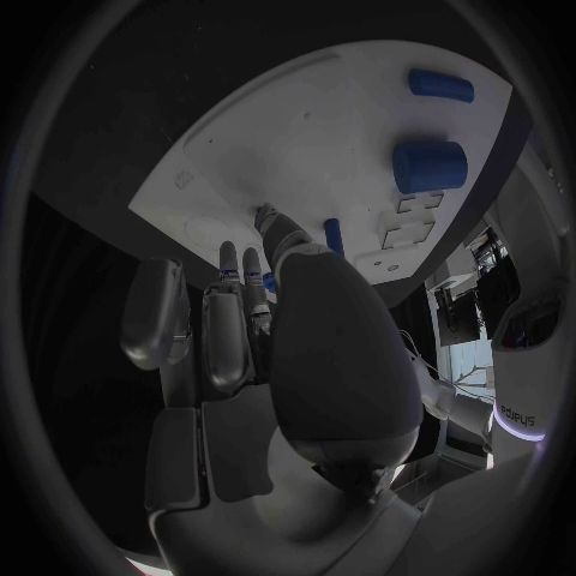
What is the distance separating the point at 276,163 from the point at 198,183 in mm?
75

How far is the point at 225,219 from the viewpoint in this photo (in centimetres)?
16.6

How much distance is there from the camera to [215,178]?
0.106m

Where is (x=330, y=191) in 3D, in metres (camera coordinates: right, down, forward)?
(0.040, -0.066, 0.125)

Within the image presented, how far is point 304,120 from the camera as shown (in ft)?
0.255

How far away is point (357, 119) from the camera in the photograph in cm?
8.2

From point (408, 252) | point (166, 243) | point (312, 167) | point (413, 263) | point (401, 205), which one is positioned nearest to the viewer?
point (312, 167)

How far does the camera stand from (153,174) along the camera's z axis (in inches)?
4.06

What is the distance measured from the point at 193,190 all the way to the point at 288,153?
0.309ft

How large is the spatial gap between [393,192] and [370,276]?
197 millimetres

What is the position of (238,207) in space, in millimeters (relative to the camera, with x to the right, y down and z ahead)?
(-41, -58, 135)

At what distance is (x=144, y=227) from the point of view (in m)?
0.153

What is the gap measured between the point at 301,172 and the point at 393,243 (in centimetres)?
14.8

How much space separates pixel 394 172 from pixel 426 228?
0.094 meters

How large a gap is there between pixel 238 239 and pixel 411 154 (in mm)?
196

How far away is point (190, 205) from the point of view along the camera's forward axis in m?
0.143

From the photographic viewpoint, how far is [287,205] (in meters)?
0.138

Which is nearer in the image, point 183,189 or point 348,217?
point 183,189

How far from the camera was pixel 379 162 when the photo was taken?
109 millimetres

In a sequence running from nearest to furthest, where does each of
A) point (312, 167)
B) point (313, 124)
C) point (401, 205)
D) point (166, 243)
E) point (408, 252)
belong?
point (313, 124) → point (312, 167) → point (401, 205) → point (166, 243) → point (408, 252)

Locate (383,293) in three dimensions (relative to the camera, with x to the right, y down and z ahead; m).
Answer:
(0.309, 0.015, 0.448)

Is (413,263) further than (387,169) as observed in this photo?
Yes

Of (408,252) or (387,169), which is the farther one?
(408,252)
